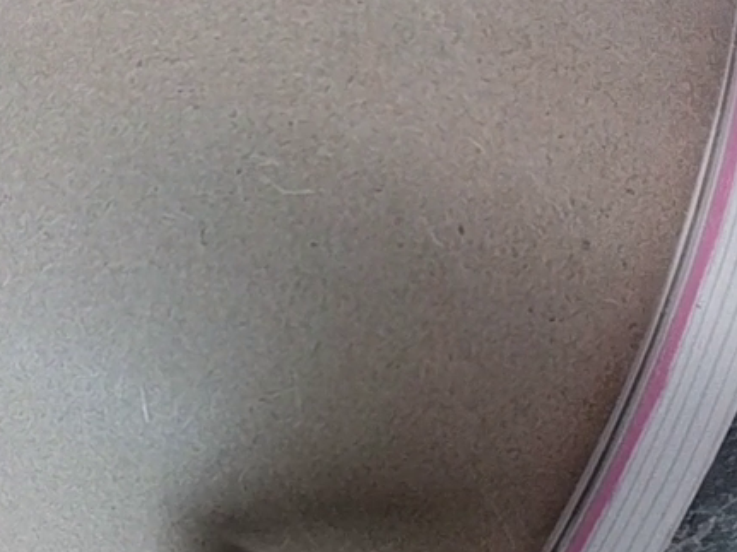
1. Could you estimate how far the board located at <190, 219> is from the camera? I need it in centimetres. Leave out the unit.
10.3
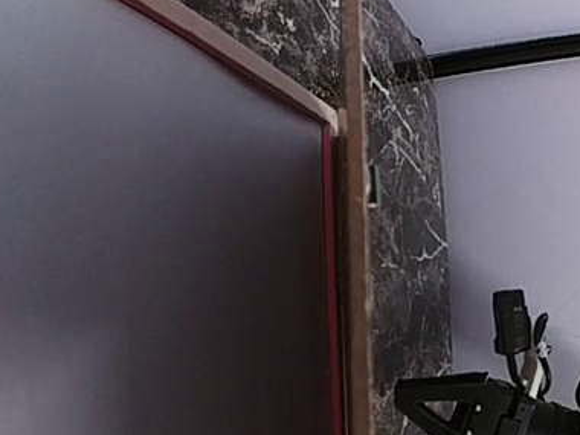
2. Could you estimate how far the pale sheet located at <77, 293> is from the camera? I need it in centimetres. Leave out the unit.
19.9
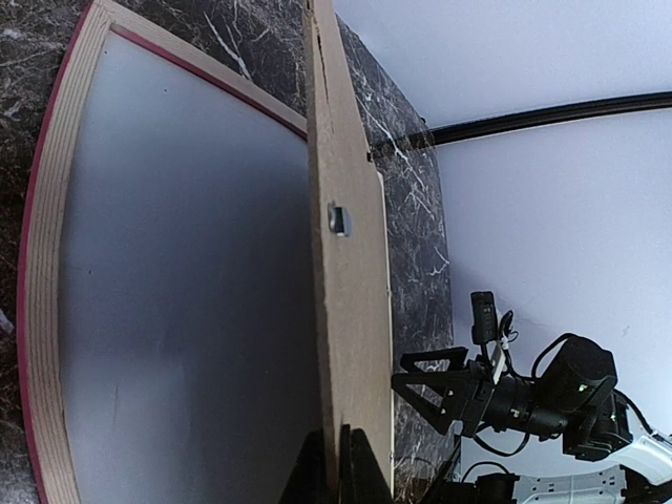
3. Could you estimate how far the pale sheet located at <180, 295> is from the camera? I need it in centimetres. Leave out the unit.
18.0
